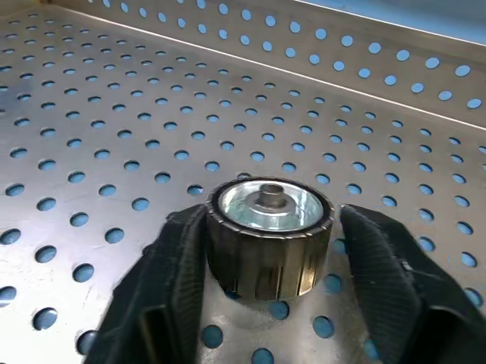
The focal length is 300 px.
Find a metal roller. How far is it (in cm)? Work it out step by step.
Location: (269, 224)
Edges: (211, 236), (328, 242)
Apparent span = sqrt((328 - 211)**2 + (242 - 236)**2) = 117 px
True span ~ 3.5 cm
Distance from the camera = focal length * true span / apparent span = 300 * 3.5 / 117 = 9.0 cm
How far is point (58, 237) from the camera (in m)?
0.108
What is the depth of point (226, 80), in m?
0.189
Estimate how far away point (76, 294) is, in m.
0.095
